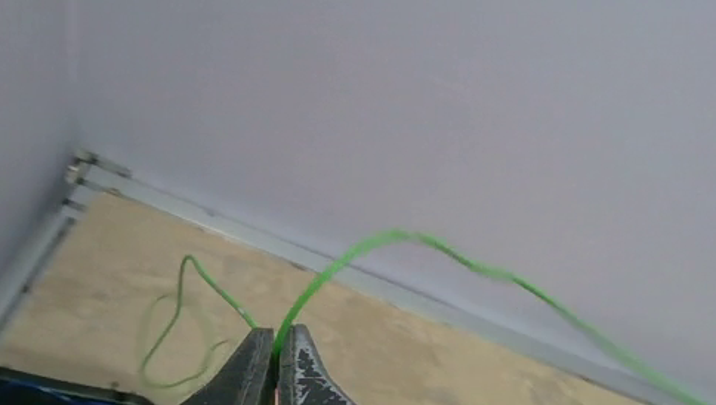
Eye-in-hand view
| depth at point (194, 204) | 65.6 centimetres |
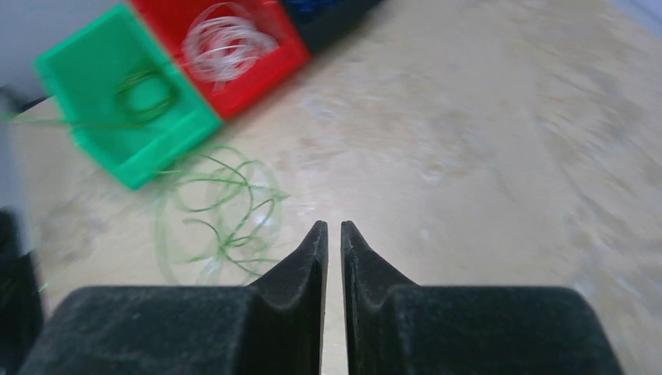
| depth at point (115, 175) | 34.0 centimetres |
